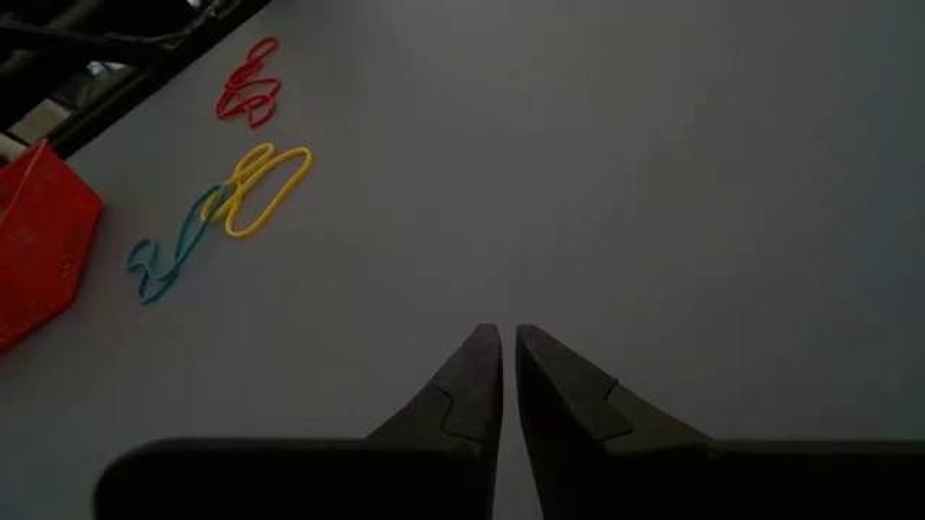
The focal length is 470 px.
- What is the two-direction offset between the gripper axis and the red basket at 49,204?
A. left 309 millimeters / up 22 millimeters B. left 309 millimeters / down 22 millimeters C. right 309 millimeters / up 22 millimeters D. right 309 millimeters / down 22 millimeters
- B. left 309 millimeters / down 22 millimeters
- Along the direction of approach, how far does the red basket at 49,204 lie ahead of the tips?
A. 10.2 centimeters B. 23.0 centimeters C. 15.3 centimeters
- B. 23.0 centimeters
